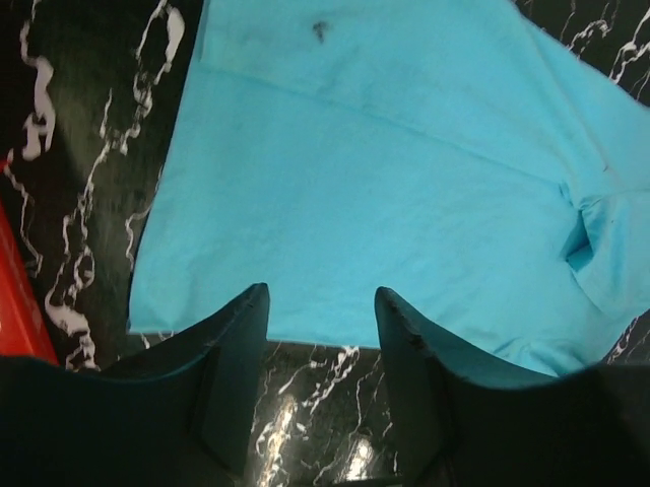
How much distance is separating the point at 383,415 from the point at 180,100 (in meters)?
0.349

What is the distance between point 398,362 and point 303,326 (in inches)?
8.83

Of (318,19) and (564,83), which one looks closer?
(318,19)

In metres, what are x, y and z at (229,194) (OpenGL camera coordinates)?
(-0.066, 0.036, -0.266)

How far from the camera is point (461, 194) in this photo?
1.119 feet

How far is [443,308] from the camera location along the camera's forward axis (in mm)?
382

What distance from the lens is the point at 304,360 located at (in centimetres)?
34.4

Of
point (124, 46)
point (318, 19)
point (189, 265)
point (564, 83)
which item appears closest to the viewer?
point (124, 46)

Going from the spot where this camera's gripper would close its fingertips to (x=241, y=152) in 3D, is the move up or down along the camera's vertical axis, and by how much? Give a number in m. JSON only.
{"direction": "up", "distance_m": 0.081}

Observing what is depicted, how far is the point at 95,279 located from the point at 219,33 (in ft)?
0.561

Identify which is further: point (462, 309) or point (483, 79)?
point (462, 309)

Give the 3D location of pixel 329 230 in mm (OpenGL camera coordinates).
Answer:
(2, 13, -306)

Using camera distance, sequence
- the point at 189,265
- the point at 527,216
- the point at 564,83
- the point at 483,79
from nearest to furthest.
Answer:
1. the point at 189,265
2. the point at 483,79
3. the point at 564,83
4. the point at 527,216

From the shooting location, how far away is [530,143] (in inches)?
13.66

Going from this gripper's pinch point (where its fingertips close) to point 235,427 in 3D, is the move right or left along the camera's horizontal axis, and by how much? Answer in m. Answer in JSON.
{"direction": "left", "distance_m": 0.021}

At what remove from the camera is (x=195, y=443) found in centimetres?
7.1

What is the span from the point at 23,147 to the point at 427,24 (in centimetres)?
26.3

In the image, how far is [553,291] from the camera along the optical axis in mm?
444

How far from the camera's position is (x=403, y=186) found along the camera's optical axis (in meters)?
0.316

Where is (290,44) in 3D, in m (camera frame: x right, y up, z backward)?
(-0.022, 0.127, -0.245)

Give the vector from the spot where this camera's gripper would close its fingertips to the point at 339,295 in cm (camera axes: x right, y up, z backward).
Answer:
(1.3, -2.1, -18.2)

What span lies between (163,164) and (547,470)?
250 millimetres

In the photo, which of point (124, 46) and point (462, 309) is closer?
point (124, 46)

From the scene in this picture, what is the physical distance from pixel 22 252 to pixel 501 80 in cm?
35.5

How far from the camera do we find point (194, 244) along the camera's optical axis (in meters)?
0.269

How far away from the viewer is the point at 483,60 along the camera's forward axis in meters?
0.300

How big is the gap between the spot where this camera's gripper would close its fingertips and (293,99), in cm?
16.1
